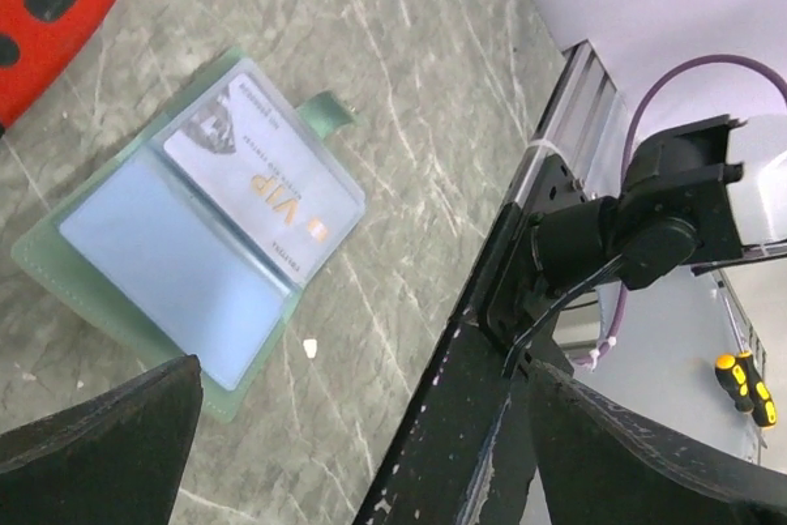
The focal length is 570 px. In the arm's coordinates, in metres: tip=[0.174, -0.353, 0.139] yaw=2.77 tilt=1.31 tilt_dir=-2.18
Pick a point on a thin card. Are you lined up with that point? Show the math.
Thin card: at (238, 149)
Going straight down, the gripper lands at: (175, 413)
Error right in the image ≈ 0.001 m
Error up in the image ≈ 0.116 m
Image right, in the arm's axes = (cos(yaw), sin(yaw)) = (cos(2.77), sin(2.77)) = (-0.932, 0.363)
Image up, in the arm's axes = (-sin(yaw), cos(yaw)) = (-0.363, -0.932)
Move = error right · image right + error up · image up = 0.001 · (-0.932, 0.363) + 0.116 · (-0.363, -0.932) = (-0.043, -0.108) m
New position = tip + move = (0.174, -0.353) + (-0.043, -0.108) = (0.131, -0.461) m
Distance to move = √((-0.043)² + (-0.108)²) = 0.116 m
Lined up (within 0.02 m)? 0.116 ≥ 0.02, so no
